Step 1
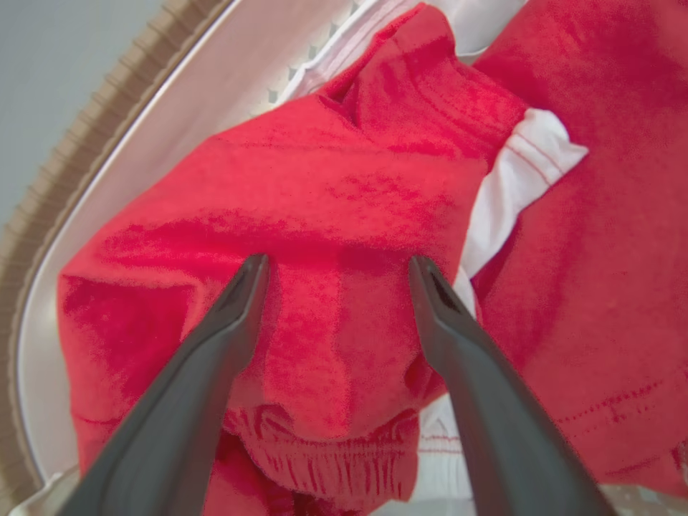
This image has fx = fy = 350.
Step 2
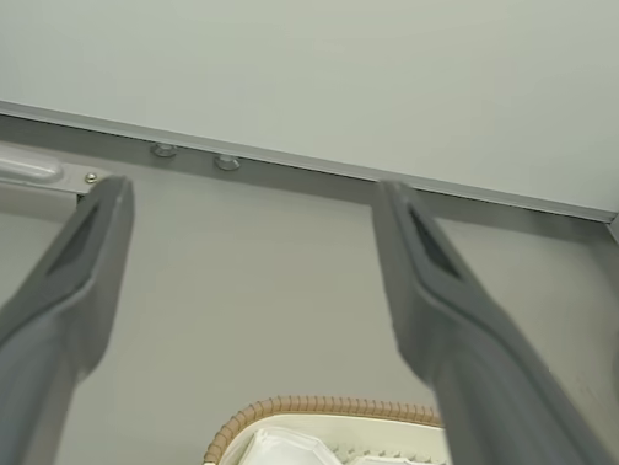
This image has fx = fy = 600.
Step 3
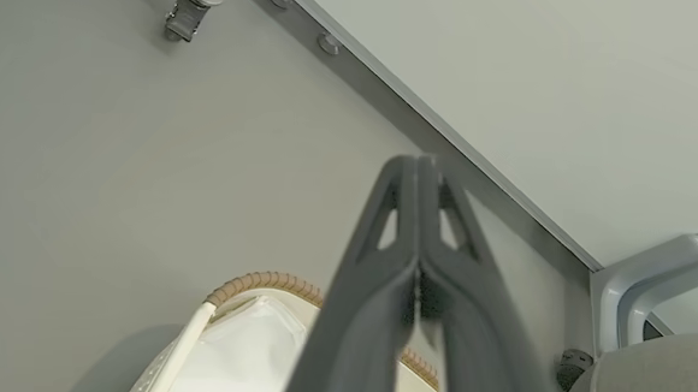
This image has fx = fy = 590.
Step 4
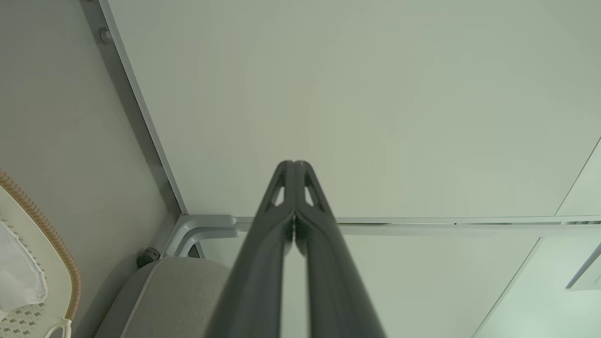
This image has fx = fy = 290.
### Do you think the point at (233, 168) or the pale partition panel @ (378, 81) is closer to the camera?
The pale partition panel @ (378, 81).

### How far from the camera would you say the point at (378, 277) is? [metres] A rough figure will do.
Around 1.05 metres.

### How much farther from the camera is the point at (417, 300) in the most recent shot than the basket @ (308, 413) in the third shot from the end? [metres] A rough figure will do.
0.65 metres.

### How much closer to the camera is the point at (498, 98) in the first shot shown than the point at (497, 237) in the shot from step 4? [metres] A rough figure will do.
0.76 metres.

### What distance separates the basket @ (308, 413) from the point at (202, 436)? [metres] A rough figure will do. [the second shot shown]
Around 0.16 metres.

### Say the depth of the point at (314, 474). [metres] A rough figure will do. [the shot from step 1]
Around 0.11 metres.

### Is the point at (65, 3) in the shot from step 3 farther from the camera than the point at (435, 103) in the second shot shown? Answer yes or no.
No.

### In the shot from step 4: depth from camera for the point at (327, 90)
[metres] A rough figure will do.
Around 0.64 metres.

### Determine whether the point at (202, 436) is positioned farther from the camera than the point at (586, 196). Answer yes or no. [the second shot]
No.

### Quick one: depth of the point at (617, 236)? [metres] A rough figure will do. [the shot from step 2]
Around 0.89 metres.

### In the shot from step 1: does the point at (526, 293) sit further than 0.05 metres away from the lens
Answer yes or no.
Yes.

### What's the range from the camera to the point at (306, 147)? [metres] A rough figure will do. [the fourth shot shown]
Around 0.73 metres.

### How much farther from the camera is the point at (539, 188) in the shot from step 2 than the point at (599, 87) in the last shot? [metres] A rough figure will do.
0.28 metres.

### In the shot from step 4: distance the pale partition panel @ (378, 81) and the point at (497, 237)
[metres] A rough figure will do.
Around 0.64 metres.

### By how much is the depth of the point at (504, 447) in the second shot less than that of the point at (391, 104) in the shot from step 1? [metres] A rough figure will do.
0.07 metres.

